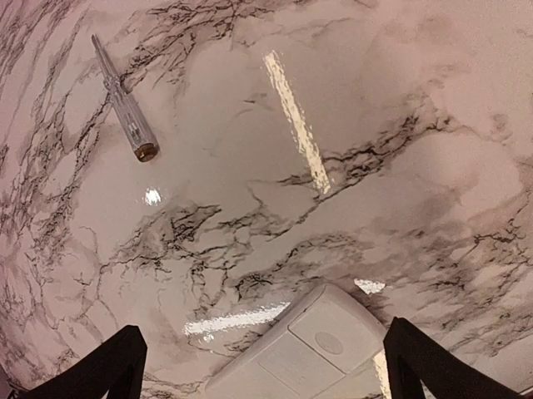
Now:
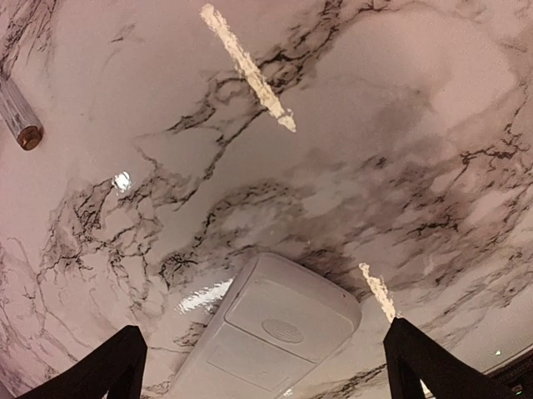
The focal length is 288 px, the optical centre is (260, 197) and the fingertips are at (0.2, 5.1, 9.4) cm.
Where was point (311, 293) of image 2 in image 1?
[357, 316]
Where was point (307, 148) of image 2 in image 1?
[374, 216]
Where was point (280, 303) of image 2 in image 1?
[334, 320]
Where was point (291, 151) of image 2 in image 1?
[363, 216]
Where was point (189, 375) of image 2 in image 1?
[232, 376]
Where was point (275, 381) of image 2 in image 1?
[307, 387]
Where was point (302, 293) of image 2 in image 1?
[352, 315]
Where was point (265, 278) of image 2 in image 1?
[330, 300]
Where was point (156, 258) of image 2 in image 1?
[238, 274]
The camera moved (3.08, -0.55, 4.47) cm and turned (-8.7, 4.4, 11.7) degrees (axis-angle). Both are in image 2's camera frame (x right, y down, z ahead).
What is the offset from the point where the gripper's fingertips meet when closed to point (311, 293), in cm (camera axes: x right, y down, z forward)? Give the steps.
Match in image 1: (357, 316)
Lens distortion: too large to triangulate
Depth by eye ≈ 10.2 cm
Right of the camera ≈ 1.9 cm
Down from the camera ≈ 3.6 cm
From the fingertips = (right, down, depth) − fingertips = (1.9, 3.6, 10.2) − (0.2, 5.1, 9.4) = (1.7, -1.5, 0.8) cm
Is that point where the fingertips would close? maybe
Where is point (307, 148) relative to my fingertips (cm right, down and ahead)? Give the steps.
Match in image 1: (374, 216)
Lens distortion: too large to triangulate
Depth by eye ≈ 10.2 cm
Right of the camera = (x − centre x) × depth ÷ focal length = (307 − 260) × 10.2 ÷ 288 = 1.7 cm
Down from the camera = (y − centre y) × depth ÷ focal length = (148 − 197) × 10.2 ÷ 288 = -1.7 cm
From the fingertips = (right, down, depth) − fingertips = (1.7, -1.7, 10.2) − (0.2, 5.1, 9.4) = (1.5, -6.8, 0.8) cm
Is that point where the fingertips would close? no
